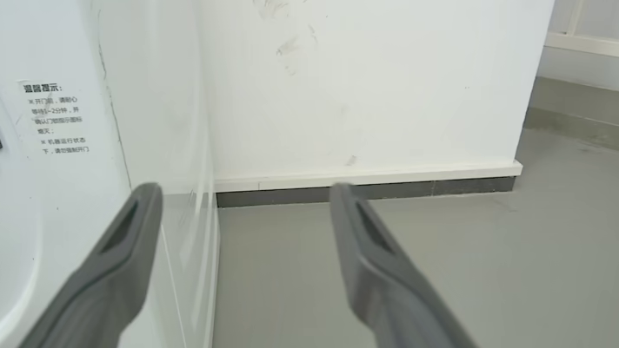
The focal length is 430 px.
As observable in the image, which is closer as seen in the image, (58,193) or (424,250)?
(58,193)

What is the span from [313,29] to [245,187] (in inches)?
14.83

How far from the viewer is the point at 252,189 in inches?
39.23

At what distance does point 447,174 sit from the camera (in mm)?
1018

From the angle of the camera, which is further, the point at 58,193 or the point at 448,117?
the point at 448,117

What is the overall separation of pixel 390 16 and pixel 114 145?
2.308 ft

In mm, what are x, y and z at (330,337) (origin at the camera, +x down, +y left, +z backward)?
(265, -32, -713)

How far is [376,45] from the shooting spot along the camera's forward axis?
0.87m

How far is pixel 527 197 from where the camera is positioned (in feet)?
3.49

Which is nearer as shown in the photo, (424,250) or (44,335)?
(44,335)

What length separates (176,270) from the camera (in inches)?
16.45

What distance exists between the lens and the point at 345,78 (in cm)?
89.2

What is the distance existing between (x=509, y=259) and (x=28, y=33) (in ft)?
2.92

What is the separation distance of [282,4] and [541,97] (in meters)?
0.97

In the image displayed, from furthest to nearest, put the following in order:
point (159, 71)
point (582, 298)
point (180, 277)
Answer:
point (582, 298) → point (180, 277) → point (159, 71)

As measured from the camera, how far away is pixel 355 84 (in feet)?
2.95

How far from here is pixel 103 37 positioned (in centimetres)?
23.5

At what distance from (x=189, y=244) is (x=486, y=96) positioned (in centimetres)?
71.3

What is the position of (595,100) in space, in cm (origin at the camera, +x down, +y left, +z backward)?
(-22.2, -84.6, -141.1)

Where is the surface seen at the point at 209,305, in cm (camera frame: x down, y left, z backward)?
(20.9, 15.9, -67.2)

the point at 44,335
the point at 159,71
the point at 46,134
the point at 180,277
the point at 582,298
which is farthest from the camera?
the point at 582,298

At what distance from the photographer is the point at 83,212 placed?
0.28m

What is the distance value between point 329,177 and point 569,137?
0.78 m
